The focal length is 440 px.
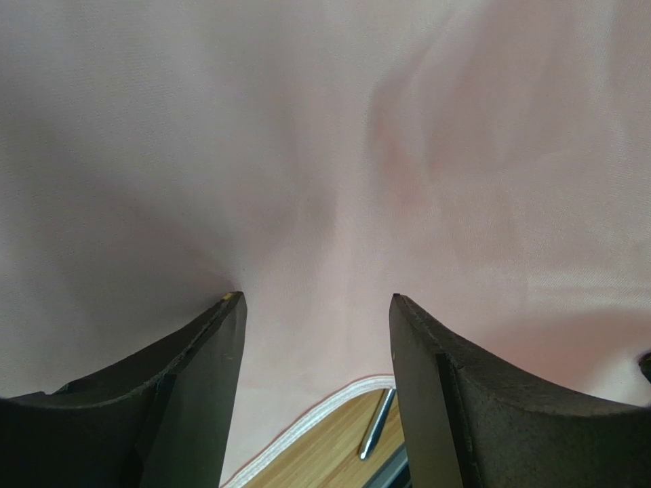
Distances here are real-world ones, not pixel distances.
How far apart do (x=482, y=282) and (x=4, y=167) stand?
0.703ft

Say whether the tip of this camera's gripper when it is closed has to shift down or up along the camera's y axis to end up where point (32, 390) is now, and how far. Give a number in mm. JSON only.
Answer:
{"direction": "down", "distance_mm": 17}

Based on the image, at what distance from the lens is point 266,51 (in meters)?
0.123

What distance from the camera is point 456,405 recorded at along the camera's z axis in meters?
0.078

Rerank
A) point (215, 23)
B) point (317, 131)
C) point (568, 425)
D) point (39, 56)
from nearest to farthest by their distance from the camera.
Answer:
point (568, 425) < point (39, 56) < point (215, 23) < point (317, 131)

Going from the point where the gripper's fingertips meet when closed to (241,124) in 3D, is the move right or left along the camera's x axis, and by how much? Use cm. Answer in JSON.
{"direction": "left", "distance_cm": 2.1}

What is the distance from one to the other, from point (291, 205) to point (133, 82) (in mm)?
68

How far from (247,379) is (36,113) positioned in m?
0.124

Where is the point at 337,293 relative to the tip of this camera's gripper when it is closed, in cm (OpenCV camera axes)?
(0.8, 0.2, 5.3)

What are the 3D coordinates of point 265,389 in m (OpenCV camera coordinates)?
(-0.026, 0.063, 0.191)

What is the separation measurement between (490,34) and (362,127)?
2.70 inches

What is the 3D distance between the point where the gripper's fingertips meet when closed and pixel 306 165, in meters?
0.048

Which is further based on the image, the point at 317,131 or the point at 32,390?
the point at 317,131

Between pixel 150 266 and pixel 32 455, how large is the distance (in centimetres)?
8.3

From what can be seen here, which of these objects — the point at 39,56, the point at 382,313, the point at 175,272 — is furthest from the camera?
the point at 382,313

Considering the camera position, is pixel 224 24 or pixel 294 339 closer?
pixel 224 24

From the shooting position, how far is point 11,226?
0.093 metres

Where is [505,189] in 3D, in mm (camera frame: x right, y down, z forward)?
(87, -26, 213)

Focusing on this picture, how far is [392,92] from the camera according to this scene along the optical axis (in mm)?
171

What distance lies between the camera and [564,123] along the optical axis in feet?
0.655

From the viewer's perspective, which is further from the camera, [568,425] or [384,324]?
[384,324]

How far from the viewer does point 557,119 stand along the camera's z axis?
0.199 m

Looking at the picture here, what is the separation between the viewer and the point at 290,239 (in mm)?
163

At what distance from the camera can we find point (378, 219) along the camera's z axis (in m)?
0.200

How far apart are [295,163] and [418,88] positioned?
0.214ft

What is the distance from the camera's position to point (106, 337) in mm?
121

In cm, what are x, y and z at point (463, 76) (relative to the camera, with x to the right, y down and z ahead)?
(5.8, -7.0, 18.4)
